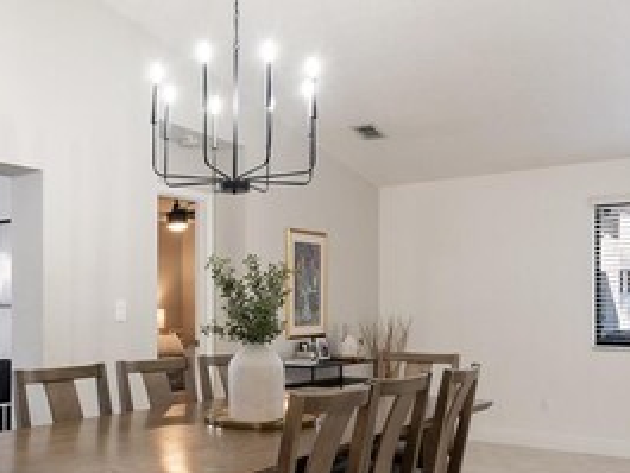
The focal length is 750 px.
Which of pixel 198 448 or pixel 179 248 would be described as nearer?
pixel 198 448

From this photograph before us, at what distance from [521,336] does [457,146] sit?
1.73 meters

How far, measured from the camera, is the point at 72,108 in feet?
14.1

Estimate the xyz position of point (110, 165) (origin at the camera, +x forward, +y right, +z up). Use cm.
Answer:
(450, -125, 43)

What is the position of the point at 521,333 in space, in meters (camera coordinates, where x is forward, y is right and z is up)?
(6.64, 1.72, -0.85)

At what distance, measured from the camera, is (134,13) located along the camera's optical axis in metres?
4.65

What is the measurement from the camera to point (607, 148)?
611 centimetres

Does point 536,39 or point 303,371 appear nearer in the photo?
point 536,39

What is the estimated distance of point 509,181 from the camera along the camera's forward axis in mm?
6769

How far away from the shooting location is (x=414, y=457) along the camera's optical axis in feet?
9.21

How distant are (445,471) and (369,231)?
13.0 ft

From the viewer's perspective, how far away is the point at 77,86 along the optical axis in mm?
4334

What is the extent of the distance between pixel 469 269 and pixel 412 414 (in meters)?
4.16

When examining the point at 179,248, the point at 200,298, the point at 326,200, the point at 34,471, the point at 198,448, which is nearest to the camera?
the point at 34,471

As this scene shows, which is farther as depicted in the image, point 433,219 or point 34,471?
point 433,219

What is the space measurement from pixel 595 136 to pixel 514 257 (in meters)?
1.27

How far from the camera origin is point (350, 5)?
14.6 feet

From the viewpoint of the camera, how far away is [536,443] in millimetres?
6496

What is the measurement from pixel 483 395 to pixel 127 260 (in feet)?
12.3

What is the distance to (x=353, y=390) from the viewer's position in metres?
2.07

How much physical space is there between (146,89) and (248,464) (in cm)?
325

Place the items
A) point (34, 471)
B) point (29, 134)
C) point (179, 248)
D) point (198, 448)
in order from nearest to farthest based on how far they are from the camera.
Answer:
point (34, 471) < point (198, 448) < point (29, 134) < point (179, 248)

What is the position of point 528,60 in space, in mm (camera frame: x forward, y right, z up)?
(4853, 1238, 1023)
